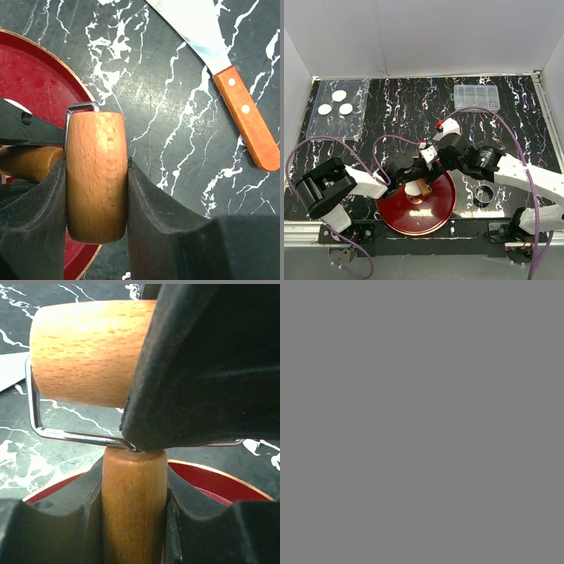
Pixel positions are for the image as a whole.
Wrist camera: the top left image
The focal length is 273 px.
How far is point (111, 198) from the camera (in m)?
0.119
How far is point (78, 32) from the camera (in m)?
0.282
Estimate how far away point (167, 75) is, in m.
0.285
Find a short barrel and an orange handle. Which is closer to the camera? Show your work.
Short barrel: at (95, 173), depth ~ 11.9 cm
Orange handle: at (246, 114), depth ~ 27.3 cm
Compare the depths: 11.9 < 27.3
Answer: short barrel
